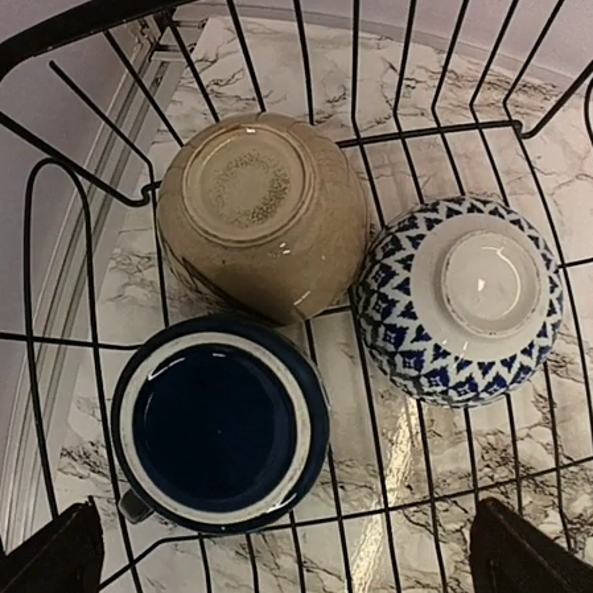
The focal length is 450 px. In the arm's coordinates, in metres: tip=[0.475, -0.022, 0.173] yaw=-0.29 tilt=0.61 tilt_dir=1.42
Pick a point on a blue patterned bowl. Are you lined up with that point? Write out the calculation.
Blue patterned bowl: pixel (458, 291)
Going straight down, the gripper lands at: (300, 481)
Gap right in the image ≈ 0.067 m
Gap up in the image ≈ 0.071 m
Image right, in the arm's axes = (cos(yaw), sin(yaw)) = (cos(-0.29), sin(-0.29)) = (0.958, -0.286)
Image up, in the arm's axes = (-sin(yaw), cos(yaw)) = (0.286, 0.958)
Move = gap right * image right + gap up * image up = 0.067 * (0.958, -0.286) + 0.071 * (0.286, 0.958) = (0.084, 0.049) m
New position = tip + move = (0.475, -0.022) + (0.084, 0.049) = (0.559, 0.027) m
Distance to move = sqrt(0.084^2 + 0.049^2) = 0.097 m
Lined up (within 0.02 m)? 0.097 >= 0.02, so no
